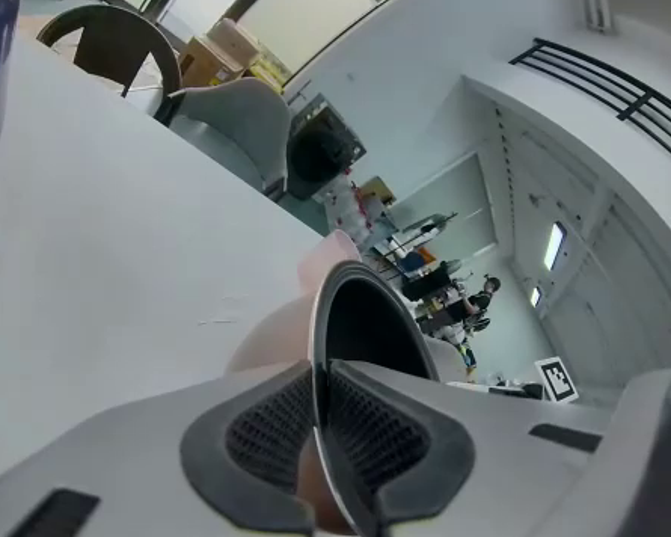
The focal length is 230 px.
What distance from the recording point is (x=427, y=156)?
523.2cm

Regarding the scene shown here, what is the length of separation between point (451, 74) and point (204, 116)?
5199 mm

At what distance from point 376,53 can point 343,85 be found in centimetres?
88.2

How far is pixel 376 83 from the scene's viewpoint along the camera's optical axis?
3.712m

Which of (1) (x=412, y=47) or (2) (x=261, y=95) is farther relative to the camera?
(1) (x=412, y=47)

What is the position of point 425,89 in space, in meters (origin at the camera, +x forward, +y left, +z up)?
(3.891, -1.953, 3.708)

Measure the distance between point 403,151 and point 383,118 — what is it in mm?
1014

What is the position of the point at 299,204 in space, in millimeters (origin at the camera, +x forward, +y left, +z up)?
(3805, 616, 1099)

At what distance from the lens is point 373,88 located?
12.385 feet

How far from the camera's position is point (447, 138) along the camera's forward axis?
4858mm

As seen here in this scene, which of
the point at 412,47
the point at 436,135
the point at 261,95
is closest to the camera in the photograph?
the point at 261,95

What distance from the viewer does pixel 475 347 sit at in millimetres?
8174

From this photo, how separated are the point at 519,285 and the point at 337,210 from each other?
8.340 meters

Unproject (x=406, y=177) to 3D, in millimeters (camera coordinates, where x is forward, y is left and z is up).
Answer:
(5647, -1877, 2371)

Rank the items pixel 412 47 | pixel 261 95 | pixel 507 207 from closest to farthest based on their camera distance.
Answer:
pixel 261 95, pixel 412 47, pixel 507 207

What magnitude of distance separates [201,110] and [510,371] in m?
10.969

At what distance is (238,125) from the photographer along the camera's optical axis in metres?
1.227

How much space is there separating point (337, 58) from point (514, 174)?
18.691ft

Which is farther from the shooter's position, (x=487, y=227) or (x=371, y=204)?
(x=487, y=227)

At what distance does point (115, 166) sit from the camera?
0.380m

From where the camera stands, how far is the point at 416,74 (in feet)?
11.895

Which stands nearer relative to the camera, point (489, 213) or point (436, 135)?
point (436, 135)

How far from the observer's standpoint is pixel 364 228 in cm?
436.5
